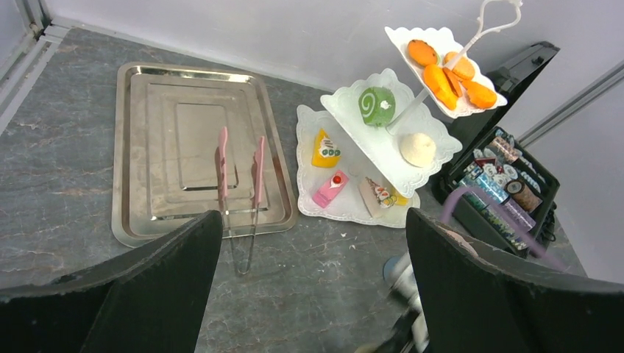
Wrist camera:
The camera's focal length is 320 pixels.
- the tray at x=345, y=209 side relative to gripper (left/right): right
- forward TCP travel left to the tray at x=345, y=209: 0.23 m
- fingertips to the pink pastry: 0.38 m
